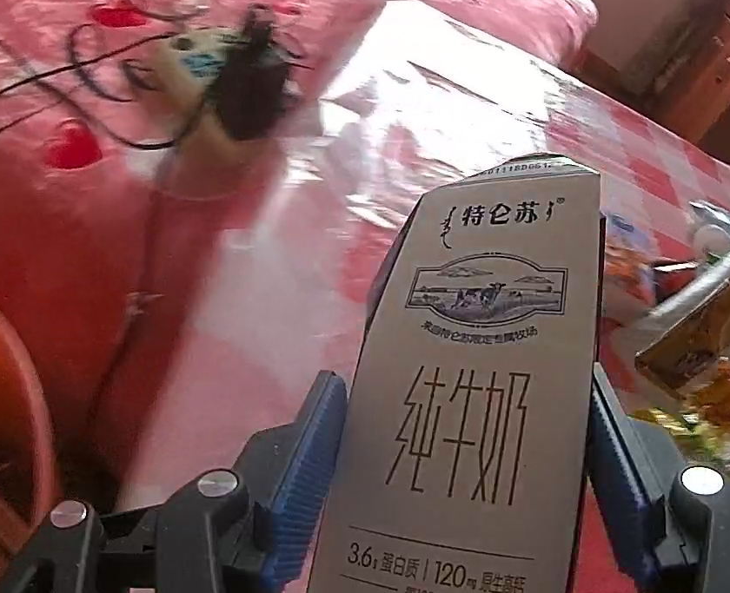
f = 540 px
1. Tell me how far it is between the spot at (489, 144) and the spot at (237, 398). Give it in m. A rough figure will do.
0.27 metres
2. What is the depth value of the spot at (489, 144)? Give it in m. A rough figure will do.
0.36 metres
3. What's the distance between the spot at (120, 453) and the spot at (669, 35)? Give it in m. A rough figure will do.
2.71 metres
